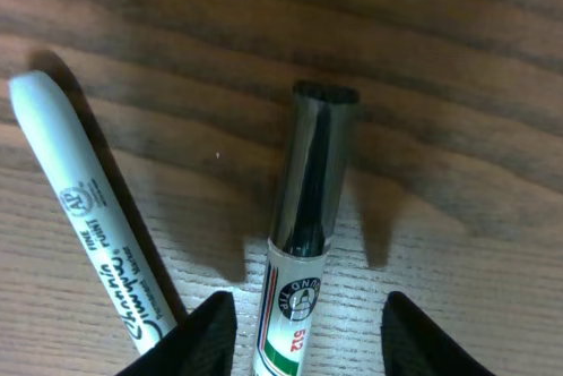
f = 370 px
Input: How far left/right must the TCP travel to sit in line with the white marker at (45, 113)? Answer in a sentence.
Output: Relative to the jaws, the side-to-side position of the white marker at (45, 113) is 5.5 centimeters to the left.
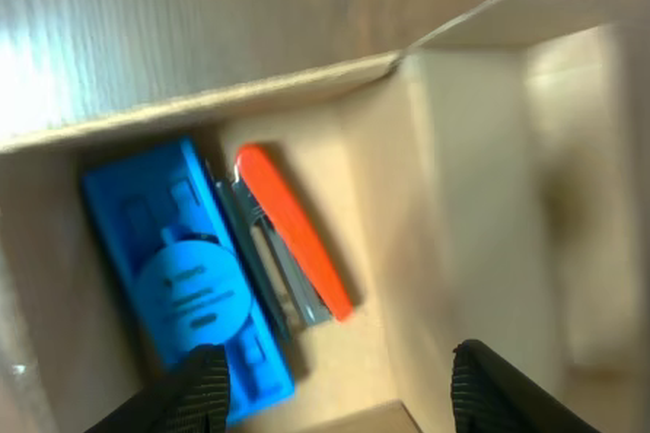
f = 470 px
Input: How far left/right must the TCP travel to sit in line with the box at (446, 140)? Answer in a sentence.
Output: Relative to the jaws, the side-to-side position of the box at (446, 140) is 4.0 centimeters to the right.
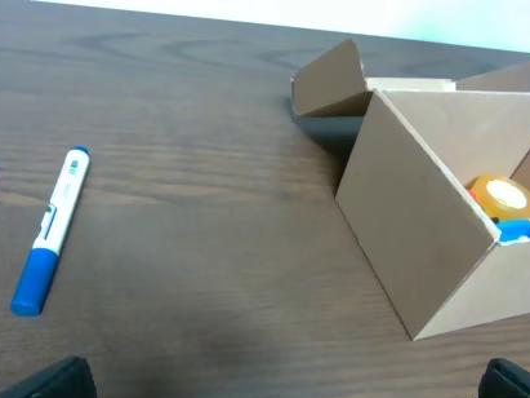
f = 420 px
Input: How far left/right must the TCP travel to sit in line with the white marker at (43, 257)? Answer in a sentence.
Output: Relative to the jaws, the side-to-side position of the white marker at (43, 257) is 13.8 centimeters to the left.
